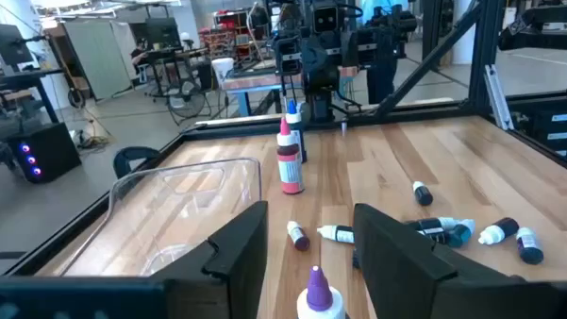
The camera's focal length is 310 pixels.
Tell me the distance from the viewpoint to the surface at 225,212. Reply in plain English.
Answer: It's 18.7 inches away.
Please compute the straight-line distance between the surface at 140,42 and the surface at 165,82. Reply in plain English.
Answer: It's about 28.5 inches.
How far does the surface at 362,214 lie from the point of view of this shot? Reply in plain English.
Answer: 3.8 inches, roughly.
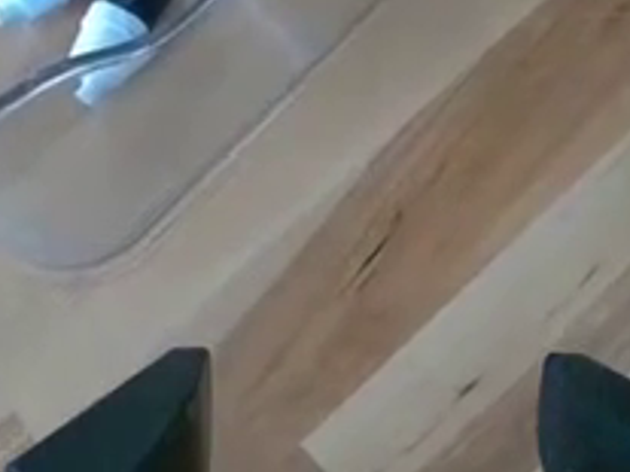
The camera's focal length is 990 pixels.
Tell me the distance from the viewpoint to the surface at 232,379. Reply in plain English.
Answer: It's 10.0 inches away.
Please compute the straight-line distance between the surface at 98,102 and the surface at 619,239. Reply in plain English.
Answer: It's about 5.9 inches.
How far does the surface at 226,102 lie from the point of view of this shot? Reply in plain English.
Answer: 11.1 inches, roughly.
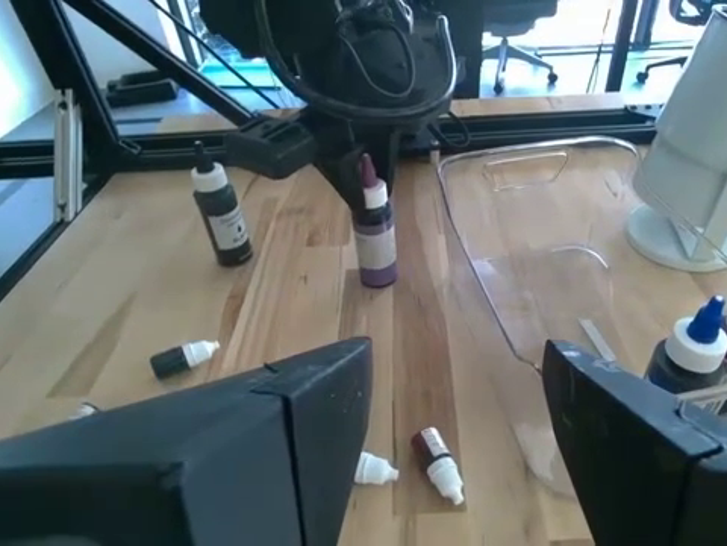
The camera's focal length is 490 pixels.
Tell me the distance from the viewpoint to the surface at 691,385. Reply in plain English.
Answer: It's 9.5 inches away.
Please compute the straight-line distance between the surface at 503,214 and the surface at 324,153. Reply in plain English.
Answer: It's about 9.9 inches.
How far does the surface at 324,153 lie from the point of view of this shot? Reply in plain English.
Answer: 13.1 inches, roughly.
